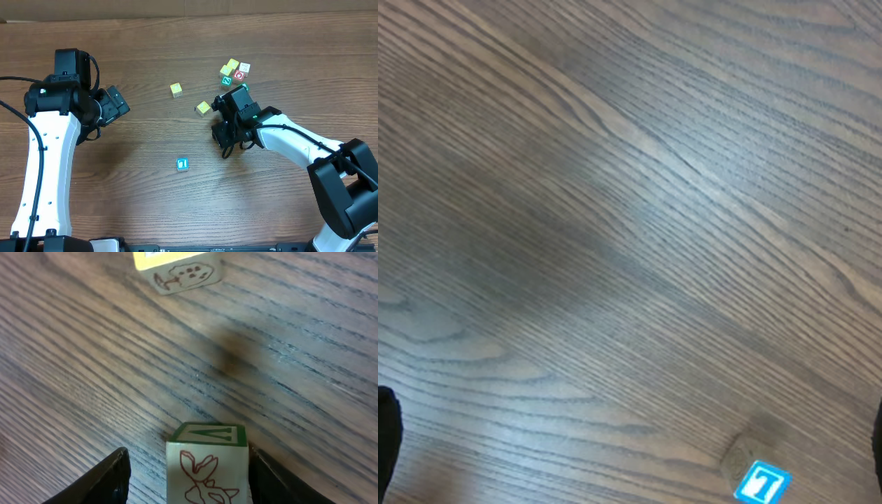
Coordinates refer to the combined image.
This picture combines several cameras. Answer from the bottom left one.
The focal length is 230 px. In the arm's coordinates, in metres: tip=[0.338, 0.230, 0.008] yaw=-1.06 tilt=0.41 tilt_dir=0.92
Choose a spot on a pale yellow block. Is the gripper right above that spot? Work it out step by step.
Pale yellow block: pixel (176, 268)
Going straight down, the gripper lands at: (188, 460)
Gap right in the image ≈ -0.003 m
Gap up in the image ≈ 0.076 m
Image right, in the arm's axes = (cos(yaw), sin(yaw)) = (cos(-1.06), sin(-1.06)) = (0.489, -0.872)
Image up, in the arm's axes = (-sin(yaw), cos(yaw)) = (0.872, 0.489)
Move = gap right · image right + gap up · image up = -0.003 · (0.489, -0.872) + 0.076 · (0.872, 0.489) = (0.065, 0.040) m
Target = tip + move = (0.338, 0.230) + (0.065, 0.040) = (0.403, 0.270) m
Distance to move = √(0.065² + 0.040²) = 0.076 m
Lined up (within 0.02 m)? 0.076 ≥ 0.02, so no
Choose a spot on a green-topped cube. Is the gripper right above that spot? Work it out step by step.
Green-topped cube: pixel (207, 461)
Going straight down, the gripper lands at: (188, 460)
Gap right in the image ≈ 0.010 m
Gap up in the image ≈ 0.005 m
Image right, in the arm's axes = (cos(yaw), sin(yaw)) = (cos(-1.06), sin(-1.06)) = (0.489, -0.872)
Image up, in the arm's axes = (-sin(yaw), cos(yaw)) = (0.872, 0.489)
Move = gap right · image right + gap up · image up = 0.010 · (0.489, -0.872) + 0.005 · (0.872, 0.489) = (0.009, -0.006) m
Target = tip + move = (0.338, 0.230) + (0.009, -0.006) = (0.347, 0.224) m
Distance to move = √(0.009² + (-0.006)²) = 0.011 m
Lined up (within 0.02 m)? 0.011 < 0.02, so yes
